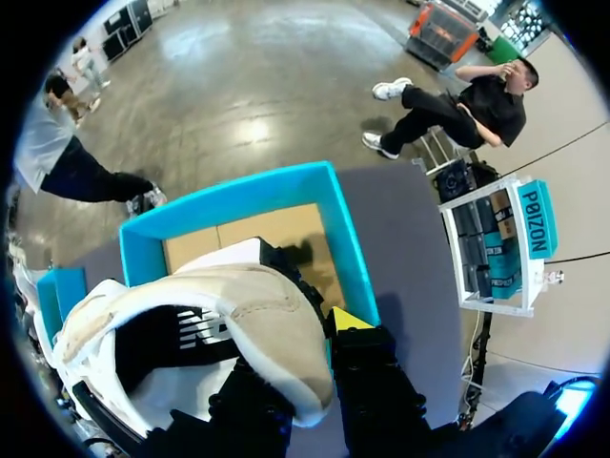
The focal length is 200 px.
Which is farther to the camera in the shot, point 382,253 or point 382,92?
point 382,92

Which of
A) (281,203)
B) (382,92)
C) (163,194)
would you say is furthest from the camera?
(163,194)

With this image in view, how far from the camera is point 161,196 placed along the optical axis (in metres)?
1.060

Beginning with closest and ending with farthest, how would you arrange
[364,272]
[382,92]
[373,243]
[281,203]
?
[364,272] < [281,203] < [373,243] < [382,92]

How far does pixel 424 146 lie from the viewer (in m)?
1.467

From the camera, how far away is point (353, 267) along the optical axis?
29.3 cm

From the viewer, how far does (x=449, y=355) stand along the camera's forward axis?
1.354 ft

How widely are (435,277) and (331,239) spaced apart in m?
0.293

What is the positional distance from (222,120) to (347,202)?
4.514 feet

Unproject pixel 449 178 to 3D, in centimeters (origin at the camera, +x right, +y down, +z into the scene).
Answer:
(97.0, -41.2, 121.8)

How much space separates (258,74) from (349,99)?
87.3cm

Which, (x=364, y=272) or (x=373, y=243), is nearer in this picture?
(x=364, y=272)

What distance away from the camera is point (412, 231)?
444 millimetres

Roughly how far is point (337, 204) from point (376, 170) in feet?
0.771

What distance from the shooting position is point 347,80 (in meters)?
1.480

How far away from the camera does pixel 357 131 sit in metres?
1.378

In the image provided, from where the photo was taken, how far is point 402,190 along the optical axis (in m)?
0.458

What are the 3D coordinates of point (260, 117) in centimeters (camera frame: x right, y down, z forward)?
(-43.0, -87.0, 127.2)

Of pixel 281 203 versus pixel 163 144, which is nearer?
pixel 281 203

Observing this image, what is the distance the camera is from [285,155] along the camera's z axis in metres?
1.252

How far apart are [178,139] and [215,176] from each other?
0.539m

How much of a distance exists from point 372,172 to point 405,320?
0.359 m

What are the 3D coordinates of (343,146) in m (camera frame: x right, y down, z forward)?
(0.181, -0.631, 1.334)
